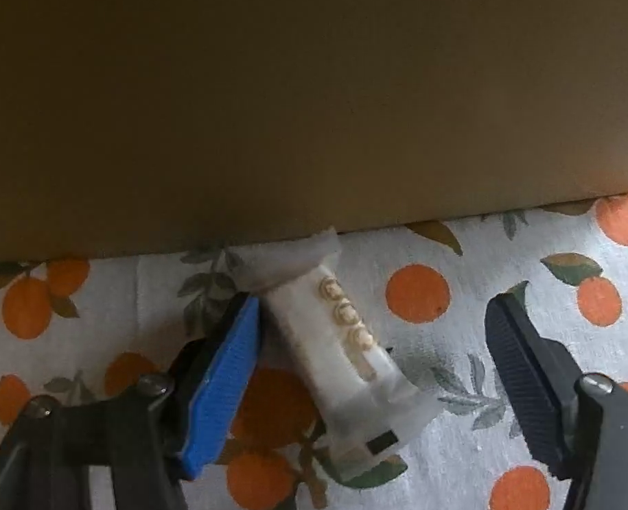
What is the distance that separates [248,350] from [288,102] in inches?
2.56

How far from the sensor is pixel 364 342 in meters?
0.109

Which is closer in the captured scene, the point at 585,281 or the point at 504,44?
the point at 504,44

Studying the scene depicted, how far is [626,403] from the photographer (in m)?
0.062

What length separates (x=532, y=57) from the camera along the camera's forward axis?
7.4 centimetres

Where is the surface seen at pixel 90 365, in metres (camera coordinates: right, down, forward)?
(-0.074, 0.038, 0.122)

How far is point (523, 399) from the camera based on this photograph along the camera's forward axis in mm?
85

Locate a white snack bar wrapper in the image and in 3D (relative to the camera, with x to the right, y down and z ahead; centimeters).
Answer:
[342,347], at (0.7, 2.5, 10.9)

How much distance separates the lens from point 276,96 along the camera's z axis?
0.080 meters

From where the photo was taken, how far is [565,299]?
0.424 feet

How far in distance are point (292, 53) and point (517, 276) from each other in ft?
0.357

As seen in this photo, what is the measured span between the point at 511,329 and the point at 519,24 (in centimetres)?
7.0

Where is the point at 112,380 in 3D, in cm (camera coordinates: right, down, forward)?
(-6.5, 4.2, 12.1)

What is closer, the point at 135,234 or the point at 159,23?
the point at 159,23

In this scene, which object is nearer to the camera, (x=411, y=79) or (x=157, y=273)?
(x=411, y=79)

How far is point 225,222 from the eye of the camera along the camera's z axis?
12.4 centimetres

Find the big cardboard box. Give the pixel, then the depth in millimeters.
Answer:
[298, 32], 66 millimeters

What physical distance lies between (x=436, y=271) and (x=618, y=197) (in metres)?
0.096

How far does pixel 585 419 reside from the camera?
65mm
